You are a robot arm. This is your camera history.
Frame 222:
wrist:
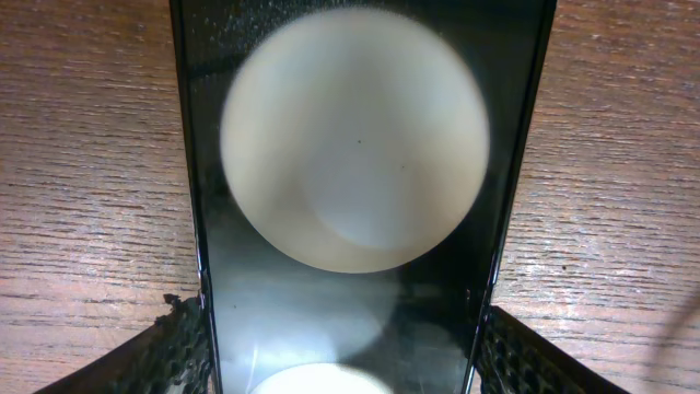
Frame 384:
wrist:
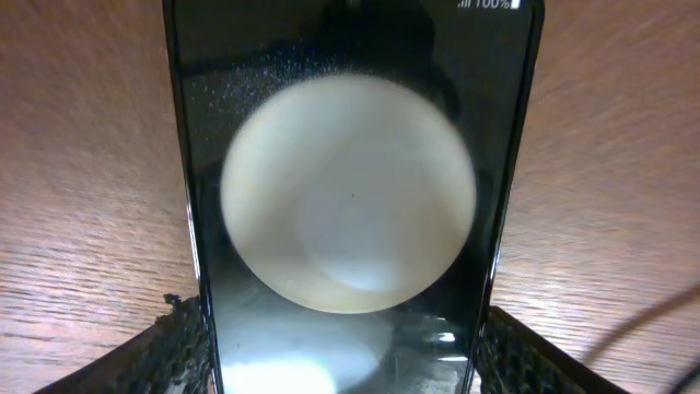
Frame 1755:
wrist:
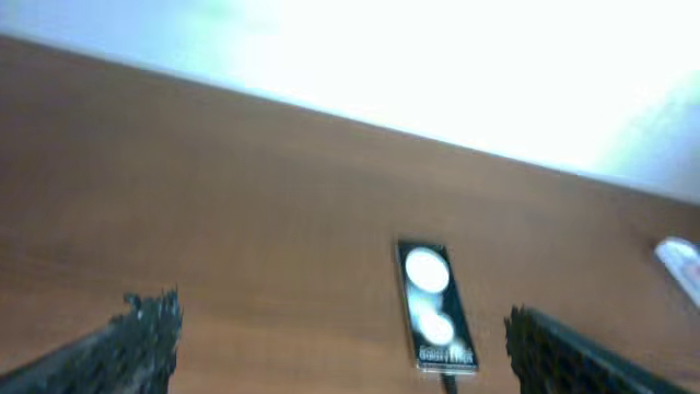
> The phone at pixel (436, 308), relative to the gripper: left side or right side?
right
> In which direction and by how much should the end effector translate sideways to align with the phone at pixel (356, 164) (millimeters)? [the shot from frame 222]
2 millimeters right
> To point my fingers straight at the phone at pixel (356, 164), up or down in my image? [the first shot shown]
up
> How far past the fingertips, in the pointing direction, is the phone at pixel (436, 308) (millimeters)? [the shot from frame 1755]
approximately 233 millimeters
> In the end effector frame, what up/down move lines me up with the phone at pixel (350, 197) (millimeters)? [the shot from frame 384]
39 millimeters up
